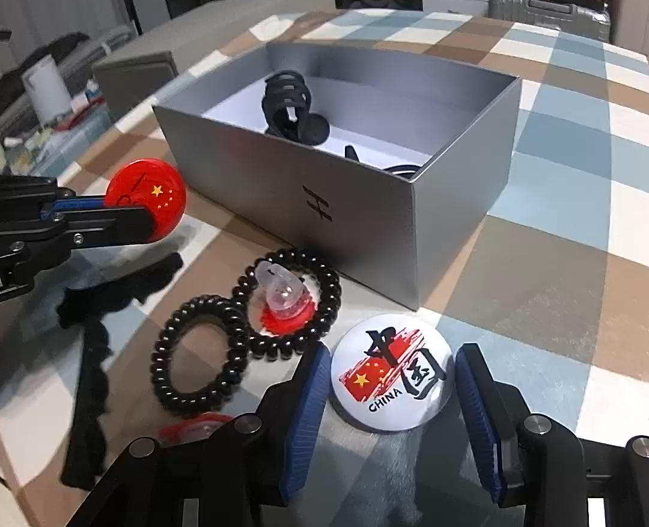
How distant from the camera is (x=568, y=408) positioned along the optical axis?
103 millimetres

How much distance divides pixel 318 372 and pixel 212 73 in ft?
0.667

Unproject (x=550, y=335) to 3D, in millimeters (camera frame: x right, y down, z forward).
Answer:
(86, 29, 123)

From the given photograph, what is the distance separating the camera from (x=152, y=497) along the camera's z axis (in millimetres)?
58

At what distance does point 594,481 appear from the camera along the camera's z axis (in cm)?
5.4

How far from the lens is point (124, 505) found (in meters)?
0.059

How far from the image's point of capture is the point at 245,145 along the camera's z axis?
146 millimetres

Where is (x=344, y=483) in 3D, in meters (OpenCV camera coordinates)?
(0.003, 0.073, 0.109)

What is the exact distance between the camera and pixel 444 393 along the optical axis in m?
0.114

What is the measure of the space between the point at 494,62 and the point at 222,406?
0.360 m

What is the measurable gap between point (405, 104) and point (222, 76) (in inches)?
4.92

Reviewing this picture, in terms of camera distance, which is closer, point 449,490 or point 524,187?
point 449,490

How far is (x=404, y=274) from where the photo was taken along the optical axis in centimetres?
13.1

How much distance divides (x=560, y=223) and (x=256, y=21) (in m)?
0.529

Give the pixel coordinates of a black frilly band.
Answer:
[96, 320]

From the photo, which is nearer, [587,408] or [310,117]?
[587,408]

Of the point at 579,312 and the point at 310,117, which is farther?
the point at 310,117

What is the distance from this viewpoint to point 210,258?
0.191 meters
